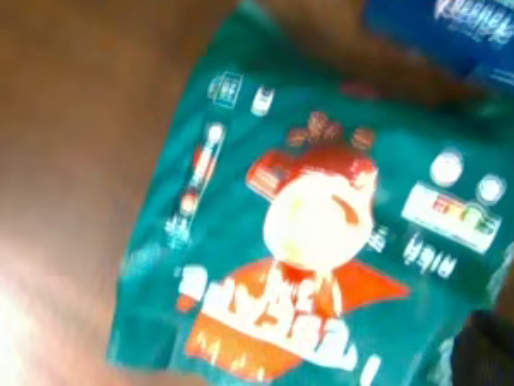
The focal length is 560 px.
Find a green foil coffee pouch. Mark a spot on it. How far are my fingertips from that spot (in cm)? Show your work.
Where the fingertips would meet: pixel (202, 344), depth ≈ 9.5 cm
Green foil coffee pouch: pixel (331, 223), depth ≈ 29.4 cm
Forward = object depth − fingertip depth = 29.4 − 9.5 = 19.9 cm
Right of the fingertips ≈ 6.6 cm
Down from the fingertips ≈ 0.7 cm
Distance = √(forward² + right² + down²) = √(19.9² + 6.6² + 0.7²) = 21.0 cm
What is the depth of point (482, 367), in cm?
8.7
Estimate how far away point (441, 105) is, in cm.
35.8
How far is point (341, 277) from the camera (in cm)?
29.4
